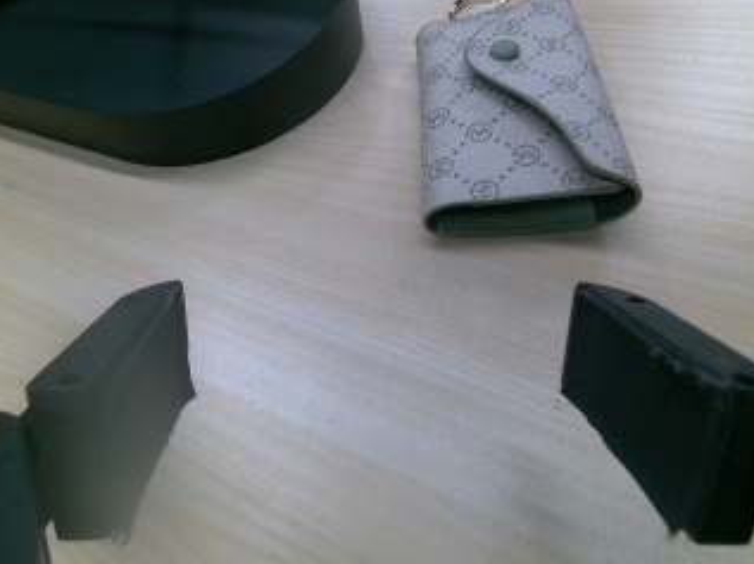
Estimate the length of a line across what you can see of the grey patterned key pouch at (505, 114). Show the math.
Real span ≈ 6.0 cm
Edge pixels: (424, 120), (610, 108)
Apparent span = √((610 − 424)² + (120 − 108)²) = 186 px
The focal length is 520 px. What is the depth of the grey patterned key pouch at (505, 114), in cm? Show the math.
Distance from the camera = focal length × real span ÷ apparent span = 520 × 6.0 ÷ 186 = 16.8 cm
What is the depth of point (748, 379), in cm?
6.3
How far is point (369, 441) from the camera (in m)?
0.15
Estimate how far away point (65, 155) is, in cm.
24.8
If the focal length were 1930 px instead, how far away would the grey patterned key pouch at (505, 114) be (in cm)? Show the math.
Distance from the camera = focal length × real span ÷ apparent span = 1930 × 6.0 ÷ 186 = 62.3 cm
